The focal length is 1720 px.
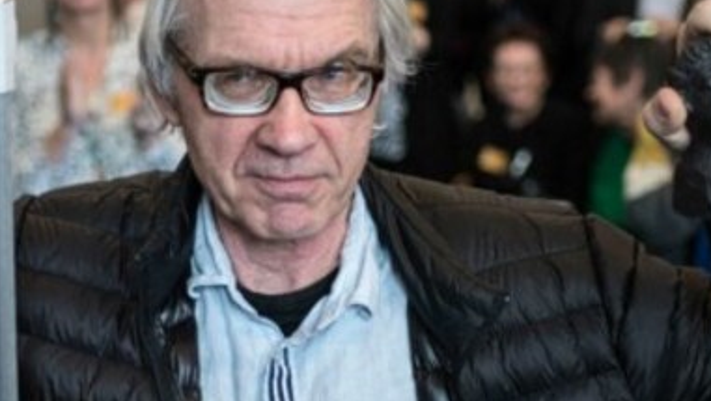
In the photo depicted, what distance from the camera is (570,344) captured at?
1781 millimetres

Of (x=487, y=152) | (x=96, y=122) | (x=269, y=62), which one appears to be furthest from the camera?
(x=487, y=152)

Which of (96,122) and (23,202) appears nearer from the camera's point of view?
(23,202)

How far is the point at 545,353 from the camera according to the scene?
1777 mm

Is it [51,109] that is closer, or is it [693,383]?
[693,383]

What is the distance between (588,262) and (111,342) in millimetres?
509

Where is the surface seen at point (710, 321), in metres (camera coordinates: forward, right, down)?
(1.77, 0.36, 0.12)

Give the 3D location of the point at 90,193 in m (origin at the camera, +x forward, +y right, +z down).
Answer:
(1.93, -0.30, -0.01)

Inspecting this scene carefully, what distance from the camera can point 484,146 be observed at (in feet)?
18.4

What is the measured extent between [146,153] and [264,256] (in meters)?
2.53

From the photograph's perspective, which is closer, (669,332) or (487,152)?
(669,332)

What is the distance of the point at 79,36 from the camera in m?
4.44

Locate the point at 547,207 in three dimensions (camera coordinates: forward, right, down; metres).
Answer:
(1.90, 0.21, 0.01)

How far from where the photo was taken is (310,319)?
5.86 feet

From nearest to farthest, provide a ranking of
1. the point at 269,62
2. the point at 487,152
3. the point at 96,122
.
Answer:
1. the point at 269,62
2. the point at 96,122
3. the point at 487,152

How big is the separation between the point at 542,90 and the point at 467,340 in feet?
13.2

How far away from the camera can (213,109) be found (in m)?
1.70

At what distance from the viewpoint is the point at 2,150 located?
161 centimetres

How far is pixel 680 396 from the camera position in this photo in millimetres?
1776

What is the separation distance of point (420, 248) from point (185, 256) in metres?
0.25

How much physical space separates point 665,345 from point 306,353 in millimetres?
367

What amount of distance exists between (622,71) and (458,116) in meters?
1.50

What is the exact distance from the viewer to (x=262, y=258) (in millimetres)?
1817
